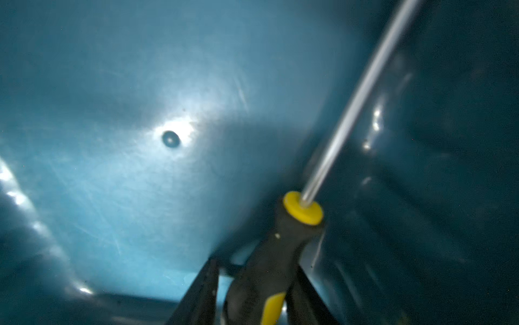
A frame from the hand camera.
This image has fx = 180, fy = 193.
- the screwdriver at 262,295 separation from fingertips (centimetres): 2.4
